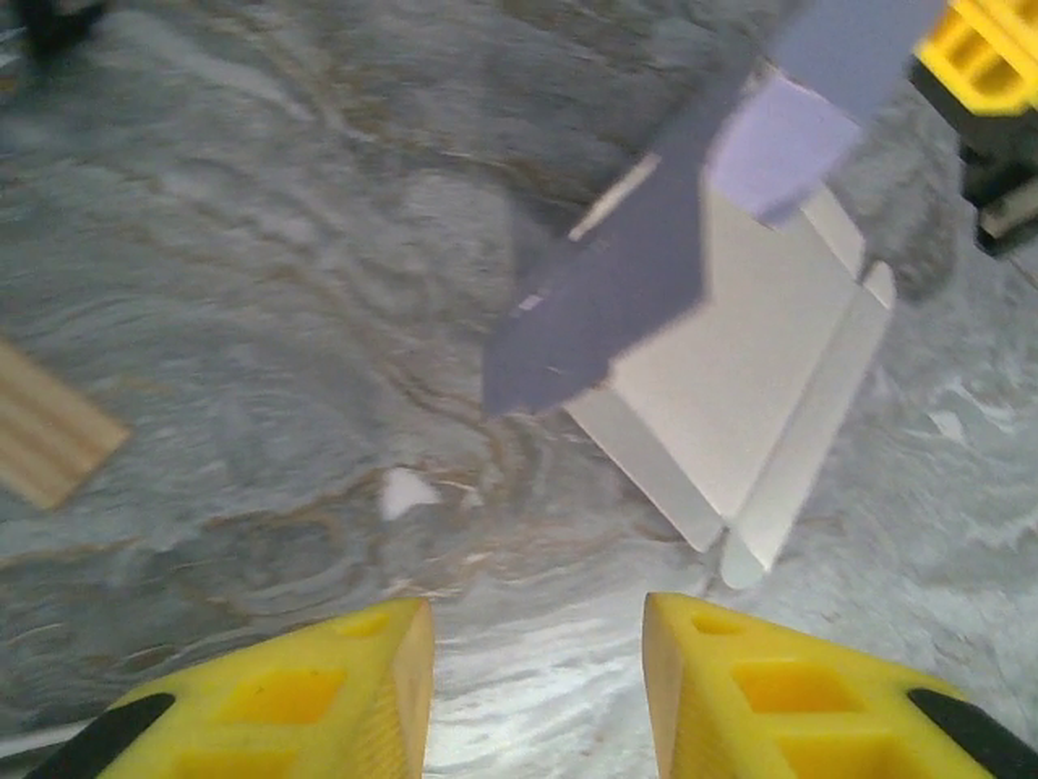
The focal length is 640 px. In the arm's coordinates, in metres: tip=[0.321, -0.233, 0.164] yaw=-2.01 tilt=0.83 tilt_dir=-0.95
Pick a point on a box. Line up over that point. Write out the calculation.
Box: pixel (730, 374)
Where the gripper would land: (335, 585)
Error right in the image ≈ 0.190 m
Error up in the image ≈ 0.101 m
Image right, in the arm's axes = (cos(yaw), sin(yaw)) = (cos(-2.01), sin(-2.01)) = (-0.425, -0.905)
Image up, in the arm's axes = (-sin(yaw), cos(yaw)) = (0.905, -0.425)
Move = error right × image right + error up × image up = 0.190 × (-0.425, -0.905) + 0.101 × (0.905, -0.425) = (0.011, -0.215) m
Goal = tip + move = (0.321, -0.233) + (0.011, -0.215) = (0.332, -0.448) m
Length of the move = √(0.011² + (-0.215)²) = 0.215 m
Lined up already (within 0.02 m)? 0.215 ≥ 0.02, so no
